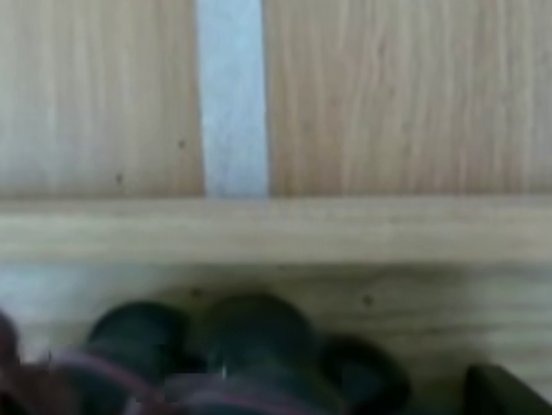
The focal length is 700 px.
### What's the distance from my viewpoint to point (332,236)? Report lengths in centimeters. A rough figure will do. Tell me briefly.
Around 10 centimeters.

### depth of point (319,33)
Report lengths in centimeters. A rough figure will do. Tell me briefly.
Roughly 12 centimeters.

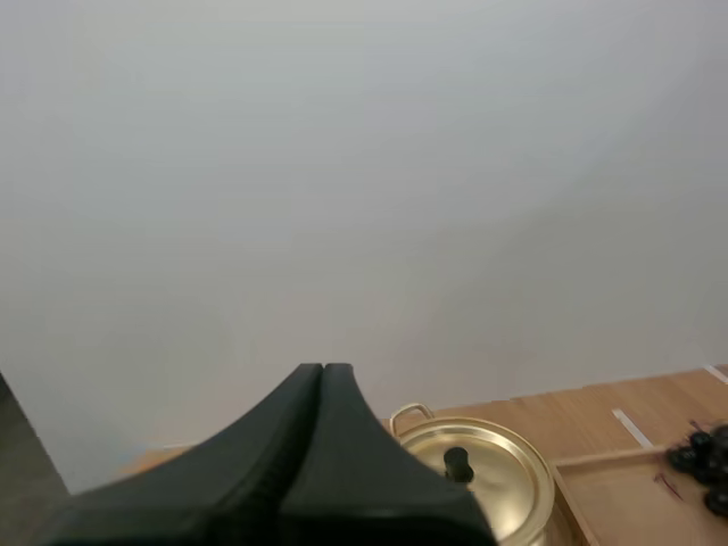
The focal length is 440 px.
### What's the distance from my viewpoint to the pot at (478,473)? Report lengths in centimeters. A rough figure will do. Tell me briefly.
Around 41 centimeters.

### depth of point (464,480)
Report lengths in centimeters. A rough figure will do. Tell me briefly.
Roughly 40 centimeters.

